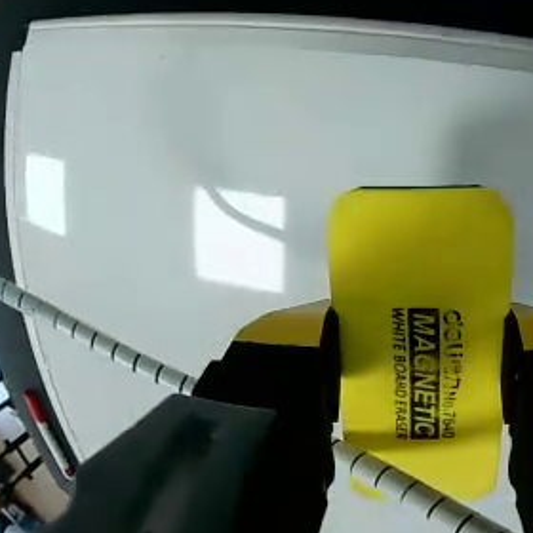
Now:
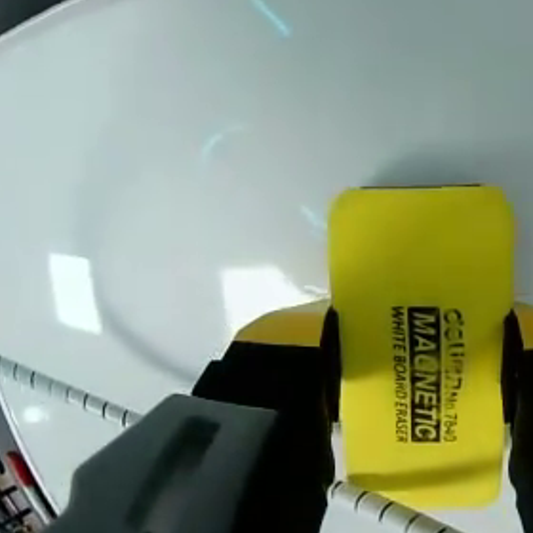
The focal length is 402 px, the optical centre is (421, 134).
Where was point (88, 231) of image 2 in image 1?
[186, 240]
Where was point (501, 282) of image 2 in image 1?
moved
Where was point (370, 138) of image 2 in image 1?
hidden
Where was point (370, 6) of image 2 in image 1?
[456, 123]
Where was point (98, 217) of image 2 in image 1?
[198, 232]
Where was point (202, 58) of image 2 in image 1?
[313, 129]
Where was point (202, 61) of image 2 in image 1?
[313, 132]
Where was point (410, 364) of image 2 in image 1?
moved
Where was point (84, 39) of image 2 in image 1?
[178, 67]
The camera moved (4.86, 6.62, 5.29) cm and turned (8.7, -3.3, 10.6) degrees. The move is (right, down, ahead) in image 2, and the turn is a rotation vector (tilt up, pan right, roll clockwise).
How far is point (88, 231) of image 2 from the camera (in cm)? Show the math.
In image 1: (186, 240)
Lens distortion: too large to triangulate
Depth by eye ≈ 13.5 cm
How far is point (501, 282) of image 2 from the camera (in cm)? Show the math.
In image 1: it moved, so can't triangulate
Depth by eye ≈ 9.5 cm
